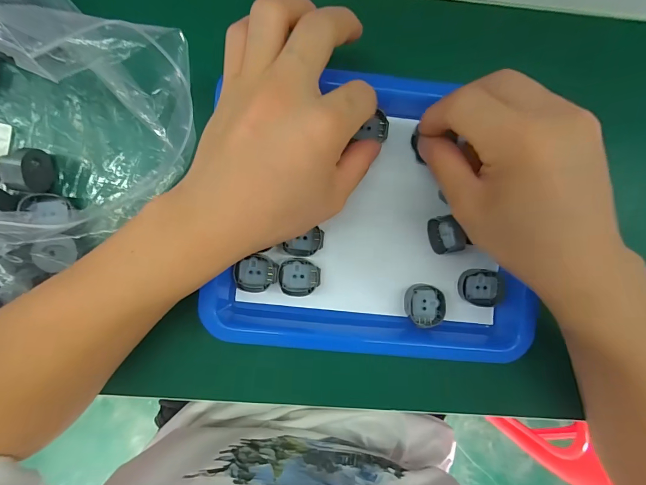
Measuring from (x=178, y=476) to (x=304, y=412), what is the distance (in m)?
0.125

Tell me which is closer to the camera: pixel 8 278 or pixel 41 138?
pixel 8 278

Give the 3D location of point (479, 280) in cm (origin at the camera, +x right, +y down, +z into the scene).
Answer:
(10.9, 2.7, 23.4)

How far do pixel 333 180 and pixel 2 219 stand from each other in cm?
20.2

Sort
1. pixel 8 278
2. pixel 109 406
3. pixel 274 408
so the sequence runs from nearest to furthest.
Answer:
pixel 8 278 < pixel 274 408 < pixel 109 406

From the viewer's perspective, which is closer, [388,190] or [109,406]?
[388,190]

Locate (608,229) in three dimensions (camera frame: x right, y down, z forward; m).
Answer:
(0.149, -0.007, 0.175)

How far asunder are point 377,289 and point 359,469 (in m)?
0.165

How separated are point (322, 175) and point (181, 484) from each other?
0.237m

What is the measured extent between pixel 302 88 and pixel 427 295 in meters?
0.156

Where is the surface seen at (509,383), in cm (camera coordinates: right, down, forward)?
(14.0, 10.6, 25.3)

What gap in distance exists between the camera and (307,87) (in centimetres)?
15.8

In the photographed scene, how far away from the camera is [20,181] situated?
204 millimetres

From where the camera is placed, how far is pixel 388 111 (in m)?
0.238

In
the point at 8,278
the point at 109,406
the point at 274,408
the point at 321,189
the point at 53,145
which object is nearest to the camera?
the point at 321,189

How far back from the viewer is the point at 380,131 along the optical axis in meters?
0.226

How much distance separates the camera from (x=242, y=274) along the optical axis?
226mm

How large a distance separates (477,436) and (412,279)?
1.025 metres

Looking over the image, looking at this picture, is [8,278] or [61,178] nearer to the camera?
[8,278]

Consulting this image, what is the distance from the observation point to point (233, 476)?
0.832 feet

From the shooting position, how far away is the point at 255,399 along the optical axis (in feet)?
0.992

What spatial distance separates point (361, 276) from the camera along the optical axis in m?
0.241

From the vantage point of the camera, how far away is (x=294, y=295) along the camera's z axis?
22.9cm
